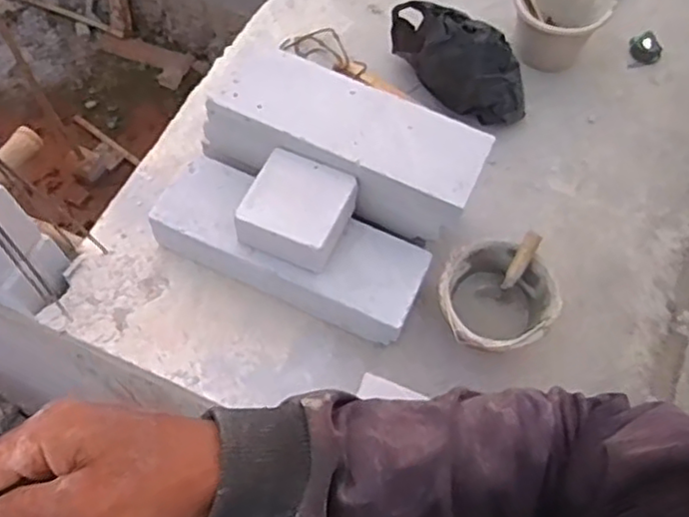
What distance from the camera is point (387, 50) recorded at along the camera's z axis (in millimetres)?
1857

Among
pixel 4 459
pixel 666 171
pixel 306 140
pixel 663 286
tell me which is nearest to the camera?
pixel 4 459

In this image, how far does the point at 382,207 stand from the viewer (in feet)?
4.72

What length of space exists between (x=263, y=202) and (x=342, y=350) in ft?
1.22

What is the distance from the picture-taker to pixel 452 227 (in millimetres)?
1407

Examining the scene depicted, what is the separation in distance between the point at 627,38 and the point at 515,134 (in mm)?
506

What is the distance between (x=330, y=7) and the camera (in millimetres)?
1912

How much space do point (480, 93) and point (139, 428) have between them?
5.040ft

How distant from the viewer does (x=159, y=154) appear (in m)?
1.70

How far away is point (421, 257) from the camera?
4.760 feet

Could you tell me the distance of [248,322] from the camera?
4.900 feet

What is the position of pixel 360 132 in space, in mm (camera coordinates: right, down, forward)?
(34, -260, 1366)

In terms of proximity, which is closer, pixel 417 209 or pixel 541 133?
pixel 417 209

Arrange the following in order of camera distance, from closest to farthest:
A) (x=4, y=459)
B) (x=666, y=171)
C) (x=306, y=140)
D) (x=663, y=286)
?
(x=4, y=459), (x=306, y=140), (x=663, y=286), (x=666, y=171)

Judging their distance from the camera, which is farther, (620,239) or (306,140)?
(620,239)

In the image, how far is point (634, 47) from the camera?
189.8 cm

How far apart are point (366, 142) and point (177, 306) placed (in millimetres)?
562

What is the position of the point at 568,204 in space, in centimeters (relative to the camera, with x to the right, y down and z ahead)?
(56.7, -13.8, 168.1)

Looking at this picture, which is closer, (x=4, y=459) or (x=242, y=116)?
(x=4, y=459)

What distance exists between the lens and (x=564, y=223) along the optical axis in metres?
1.66

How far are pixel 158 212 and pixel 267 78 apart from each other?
367mm

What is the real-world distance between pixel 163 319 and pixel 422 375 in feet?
1.94

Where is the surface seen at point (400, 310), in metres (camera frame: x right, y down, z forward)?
(0.115, 0.107, 1.350)
